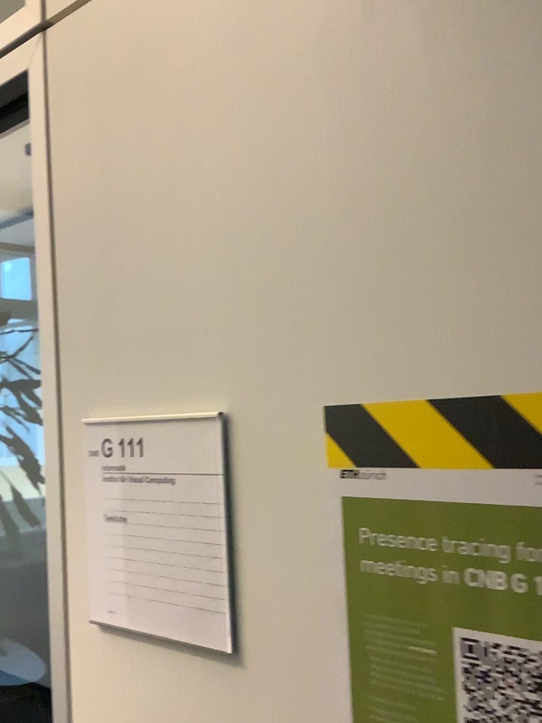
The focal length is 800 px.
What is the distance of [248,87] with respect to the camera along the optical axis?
0.69 meters

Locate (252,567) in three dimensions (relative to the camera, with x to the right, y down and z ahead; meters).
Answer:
(-0.02, 0.18, 0.69)

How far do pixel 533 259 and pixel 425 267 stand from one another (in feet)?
0.27

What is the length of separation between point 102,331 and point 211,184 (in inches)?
8.2

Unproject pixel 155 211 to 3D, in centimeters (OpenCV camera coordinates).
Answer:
(-11, -14, 78)

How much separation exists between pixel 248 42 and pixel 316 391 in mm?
305

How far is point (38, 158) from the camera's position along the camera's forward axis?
95cm

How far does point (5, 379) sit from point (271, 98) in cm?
240

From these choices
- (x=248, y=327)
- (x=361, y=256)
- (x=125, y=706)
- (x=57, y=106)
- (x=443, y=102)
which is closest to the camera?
(x=443, y=102)

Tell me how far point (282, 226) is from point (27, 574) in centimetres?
242

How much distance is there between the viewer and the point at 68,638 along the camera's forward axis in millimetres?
879

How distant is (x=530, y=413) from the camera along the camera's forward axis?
0.52 metres

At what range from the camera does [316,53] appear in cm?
64

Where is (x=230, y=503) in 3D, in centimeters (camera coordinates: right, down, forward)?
(-4, 13, 70)

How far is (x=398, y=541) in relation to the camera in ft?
1.92

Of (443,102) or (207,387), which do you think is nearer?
(443,102)

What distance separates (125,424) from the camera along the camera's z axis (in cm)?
80

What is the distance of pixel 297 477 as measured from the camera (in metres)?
0.65

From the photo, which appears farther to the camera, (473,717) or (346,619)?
(346,619)

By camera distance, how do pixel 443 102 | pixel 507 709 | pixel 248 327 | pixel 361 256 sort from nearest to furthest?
pixel 507 709 → pixel 443 102 → pixel 361 256 → pixel 248 327

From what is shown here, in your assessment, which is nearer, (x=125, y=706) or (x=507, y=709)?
(x=507, y=709)

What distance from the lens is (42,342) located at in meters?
0.93

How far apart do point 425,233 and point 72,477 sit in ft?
1.61
